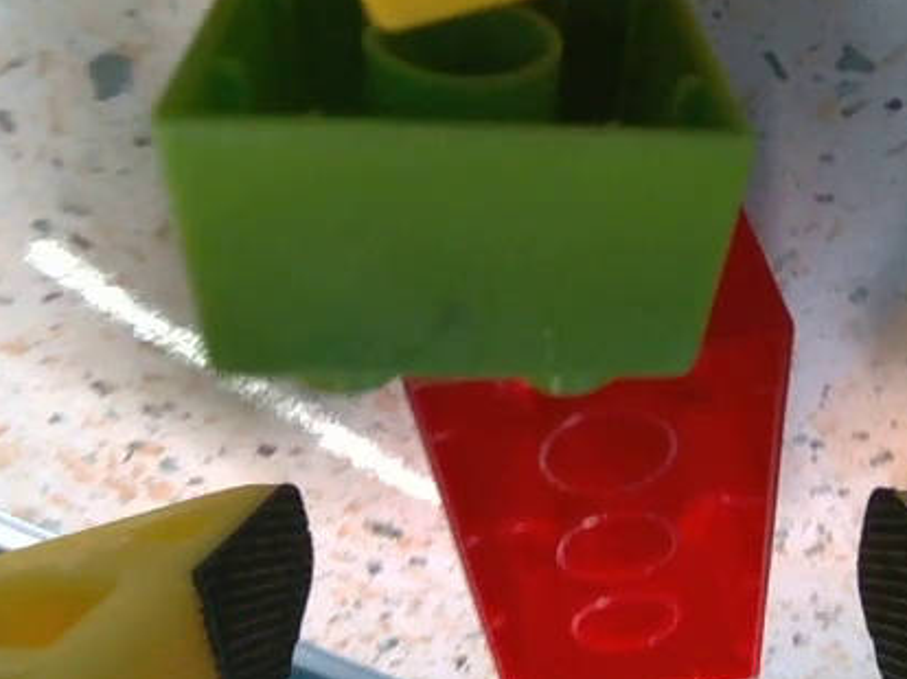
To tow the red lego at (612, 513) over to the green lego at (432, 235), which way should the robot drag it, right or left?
left
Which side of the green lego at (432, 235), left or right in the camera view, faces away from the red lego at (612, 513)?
left
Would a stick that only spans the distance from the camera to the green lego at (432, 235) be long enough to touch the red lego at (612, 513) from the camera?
no
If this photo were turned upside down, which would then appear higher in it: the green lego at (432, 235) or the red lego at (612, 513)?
the red lego
